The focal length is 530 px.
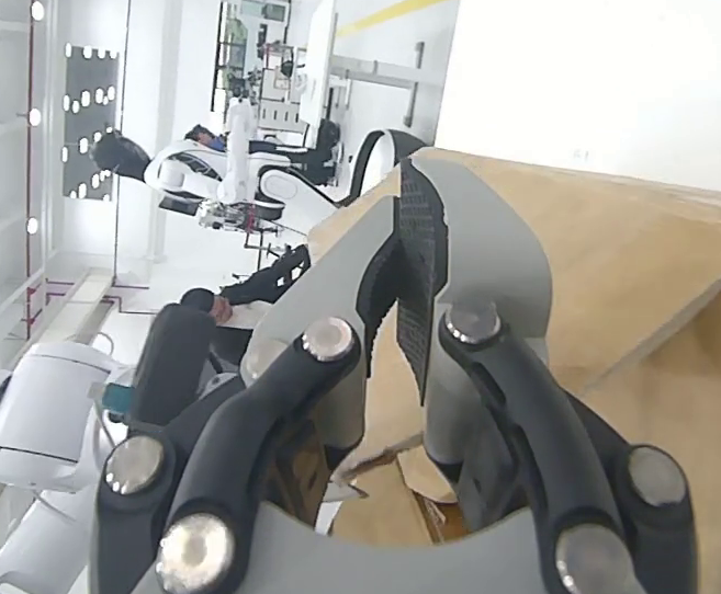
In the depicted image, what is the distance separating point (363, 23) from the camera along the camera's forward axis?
4.122 m

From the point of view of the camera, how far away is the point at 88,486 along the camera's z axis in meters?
0.404

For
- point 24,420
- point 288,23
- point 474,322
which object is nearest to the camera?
point 474,322

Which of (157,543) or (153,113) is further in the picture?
(153,113)

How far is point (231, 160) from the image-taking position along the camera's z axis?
2023mm

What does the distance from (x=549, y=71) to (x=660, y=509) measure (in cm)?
53.0

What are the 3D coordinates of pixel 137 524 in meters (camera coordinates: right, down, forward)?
(-0.028, 0.028, 0.072)

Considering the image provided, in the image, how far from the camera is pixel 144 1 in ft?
20.955

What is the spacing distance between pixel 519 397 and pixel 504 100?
23.68 inches

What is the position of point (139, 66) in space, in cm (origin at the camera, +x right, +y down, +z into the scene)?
(-292.4, -296.8, 662.9)

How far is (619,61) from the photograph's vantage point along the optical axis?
1.306 ft

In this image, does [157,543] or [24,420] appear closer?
[157,543]

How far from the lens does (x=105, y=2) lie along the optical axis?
639.3cm

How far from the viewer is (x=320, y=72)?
2.039 metres

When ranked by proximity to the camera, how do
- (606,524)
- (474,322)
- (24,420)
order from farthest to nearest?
1. (24,420)
2. (474,322)
3. (606,524)

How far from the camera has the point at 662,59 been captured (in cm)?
34.8

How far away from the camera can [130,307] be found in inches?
275.91

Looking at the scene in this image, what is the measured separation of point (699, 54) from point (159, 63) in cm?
752.8

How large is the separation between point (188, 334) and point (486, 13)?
0.585 meters

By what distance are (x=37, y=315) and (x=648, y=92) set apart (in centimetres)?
793.9

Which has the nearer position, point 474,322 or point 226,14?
point 474,322

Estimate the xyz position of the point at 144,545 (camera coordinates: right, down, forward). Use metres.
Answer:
(-0.026, 0.030, 0.071)

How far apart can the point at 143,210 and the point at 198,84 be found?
1.770m
